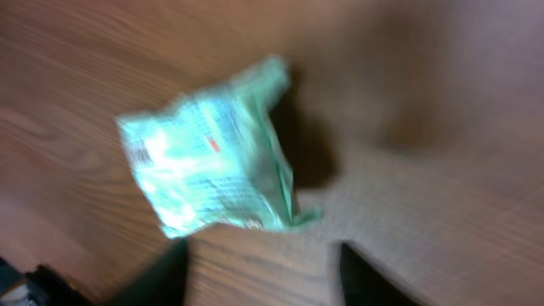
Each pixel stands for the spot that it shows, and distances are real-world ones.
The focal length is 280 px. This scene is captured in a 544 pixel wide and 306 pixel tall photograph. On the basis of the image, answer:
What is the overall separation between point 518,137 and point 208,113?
118 millimetres

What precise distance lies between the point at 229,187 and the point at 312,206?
4.9 cm

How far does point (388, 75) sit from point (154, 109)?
5.39 inches

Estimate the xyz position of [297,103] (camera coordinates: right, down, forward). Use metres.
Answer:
(0.013, -0.023, 0.134)

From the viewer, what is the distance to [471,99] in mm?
104

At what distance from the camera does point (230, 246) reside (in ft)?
0.603

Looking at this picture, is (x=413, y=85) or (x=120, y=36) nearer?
(x=413, y=85)

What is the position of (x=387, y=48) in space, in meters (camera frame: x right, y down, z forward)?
(0.047, -0.042, 0.110)

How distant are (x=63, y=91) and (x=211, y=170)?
16.8 centimetres

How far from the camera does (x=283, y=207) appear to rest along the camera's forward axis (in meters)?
0.121

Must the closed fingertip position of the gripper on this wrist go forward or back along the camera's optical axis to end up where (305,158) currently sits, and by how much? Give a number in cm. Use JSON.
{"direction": "forward", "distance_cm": 4.6}

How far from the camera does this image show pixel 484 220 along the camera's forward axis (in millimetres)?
114

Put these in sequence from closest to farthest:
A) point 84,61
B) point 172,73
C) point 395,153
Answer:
point 395,153, point 172,73, point 84,61

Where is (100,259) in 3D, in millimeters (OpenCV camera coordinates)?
(-167, 107, 270)

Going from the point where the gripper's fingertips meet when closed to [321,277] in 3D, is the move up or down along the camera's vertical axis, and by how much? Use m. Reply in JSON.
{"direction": "down", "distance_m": 0.038}

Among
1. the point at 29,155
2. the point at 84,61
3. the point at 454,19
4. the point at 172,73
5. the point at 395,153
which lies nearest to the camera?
the point at 454,19

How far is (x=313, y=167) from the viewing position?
0.461 feet

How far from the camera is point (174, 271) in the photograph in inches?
3.24

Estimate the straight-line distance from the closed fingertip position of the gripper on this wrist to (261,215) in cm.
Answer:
2.9

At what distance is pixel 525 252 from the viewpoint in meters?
0.111

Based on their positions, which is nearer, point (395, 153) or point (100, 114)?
point (395, 153)

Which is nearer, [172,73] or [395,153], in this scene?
[395,153]

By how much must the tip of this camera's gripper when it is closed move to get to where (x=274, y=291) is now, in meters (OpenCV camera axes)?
(0.003, 0.056, 0.085)

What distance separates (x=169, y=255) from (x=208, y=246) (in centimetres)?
12.1

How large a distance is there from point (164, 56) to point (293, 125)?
0.284 feet

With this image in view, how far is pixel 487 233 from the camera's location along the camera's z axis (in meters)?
0.115

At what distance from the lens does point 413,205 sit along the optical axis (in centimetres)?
12.5
